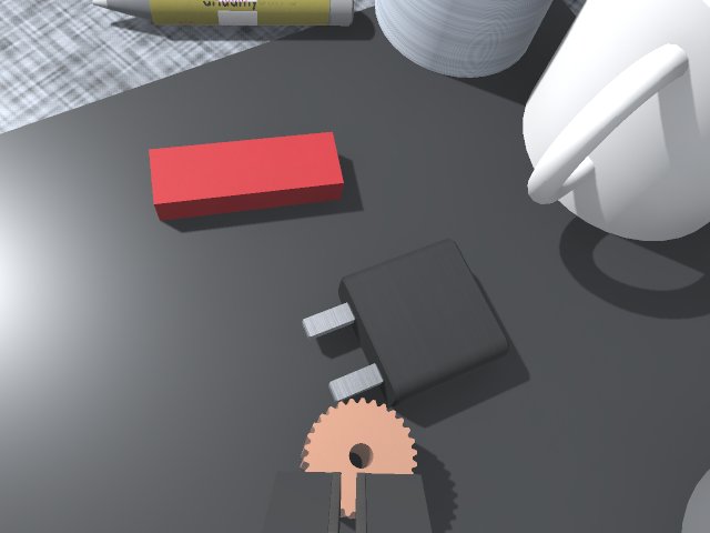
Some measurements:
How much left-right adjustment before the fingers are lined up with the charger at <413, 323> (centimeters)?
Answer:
Estimate: 2.0 cm to the right.
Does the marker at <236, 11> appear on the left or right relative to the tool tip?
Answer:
I'm going with left.
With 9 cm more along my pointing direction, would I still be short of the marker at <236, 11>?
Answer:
yes
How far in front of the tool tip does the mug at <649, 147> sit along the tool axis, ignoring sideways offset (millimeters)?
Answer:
Approximately 66 mm.
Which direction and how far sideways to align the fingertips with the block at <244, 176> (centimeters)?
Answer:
Probably 3.7 cm to the left.
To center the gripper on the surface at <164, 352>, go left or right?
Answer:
The answer is left.
